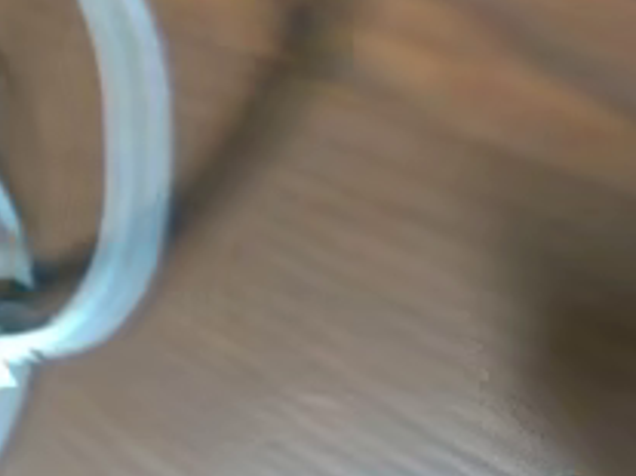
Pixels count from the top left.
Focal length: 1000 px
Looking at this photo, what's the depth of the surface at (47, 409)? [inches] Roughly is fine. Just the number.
8
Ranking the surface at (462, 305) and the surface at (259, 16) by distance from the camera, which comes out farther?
surface at (259, 16)
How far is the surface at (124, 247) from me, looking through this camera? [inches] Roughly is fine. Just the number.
8
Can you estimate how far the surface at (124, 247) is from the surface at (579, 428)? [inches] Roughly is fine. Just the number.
4
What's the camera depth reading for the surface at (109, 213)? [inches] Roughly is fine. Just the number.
8
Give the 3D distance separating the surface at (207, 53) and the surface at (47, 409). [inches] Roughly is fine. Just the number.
3
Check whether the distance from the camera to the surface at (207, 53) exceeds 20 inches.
nope
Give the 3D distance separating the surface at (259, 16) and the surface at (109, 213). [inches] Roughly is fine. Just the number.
2
